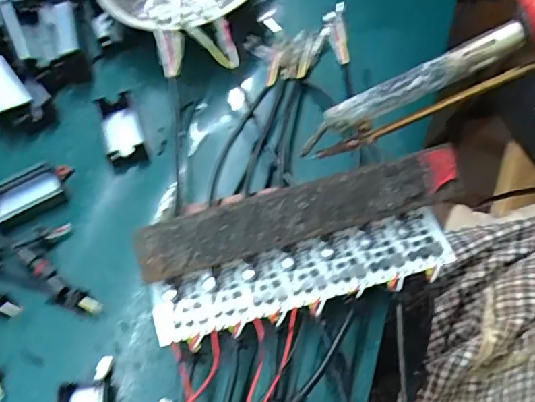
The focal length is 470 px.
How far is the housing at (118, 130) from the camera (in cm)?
34.7
